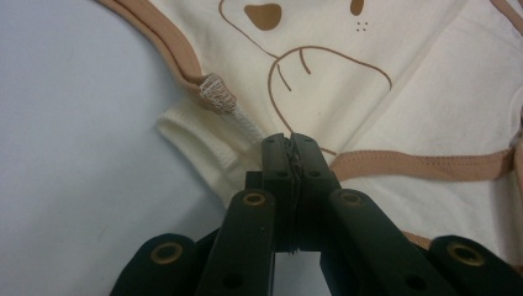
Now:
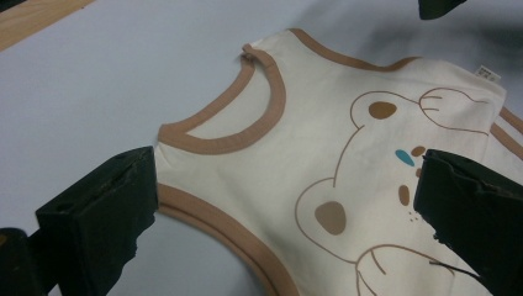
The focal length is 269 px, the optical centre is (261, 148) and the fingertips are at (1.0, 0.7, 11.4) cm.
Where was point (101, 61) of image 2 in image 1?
out of view
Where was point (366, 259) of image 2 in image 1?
[292, 56]
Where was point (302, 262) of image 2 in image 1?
[212, 40]
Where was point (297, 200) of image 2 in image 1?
out of view
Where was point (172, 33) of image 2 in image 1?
out of view
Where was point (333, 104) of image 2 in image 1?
out of view
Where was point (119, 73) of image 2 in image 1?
out of view
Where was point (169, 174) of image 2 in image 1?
out of view
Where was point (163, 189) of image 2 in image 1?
out of view
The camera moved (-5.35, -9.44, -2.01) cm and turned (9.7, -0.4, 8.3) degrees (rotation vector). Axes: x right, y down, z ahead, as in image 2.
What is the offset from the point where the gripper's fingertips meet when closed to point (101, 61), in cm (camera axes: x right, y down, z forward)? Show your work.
Match in image 1: out of view, so can't triangulate
Estimated depth: about 24.7 cm
Right of the camera: about -14.9 cm
Down from the camera: about -8.1 cm
Offset = (right, down, depth) - fingertips = (-14.9, -8.1, 24.7) - (1.0, 0.7, 11.4) = (-15.9, -8.8, 13.3) cm
Is that point where the fingertips would close? no
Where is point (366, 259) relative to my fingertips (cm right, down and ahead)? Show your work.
Match in image 1: (292, 56)
Lens distortion: small
With the camera's turn undone = (292, 56) rotated by (-9.7, 0.4, -8.3) degrees = (283, 101)
Disparity in y = 101 - 259 = -158 px
Pixels from centre = 101 - 148 = -47 px
Depth = (focal length * move down - pixels from centre * move ahead) / disparity = (269 * (-9.44) - (-47) * (-2.01)) / (-158) = (-2539.36 - 94.47) / (-158) = -2633.83 / (-158) = 16.7 cm
Right of the camera = (x - centre x) * depth / focal length = (366 - 261) * 16.7 / 269 = 6.5 cm
Down from the camera = (y - centre y) * depth / focal length = (259 - 148) * 16.7 / 269 = 6.9 cm
Offset = (right, down, depth) - fingertips = (6.5, 6.9, 16.7) - (1.0, 0.7, 11.4) = (5.5, 6.2, 5.3) cm
Is that point where the fingertips would close? no
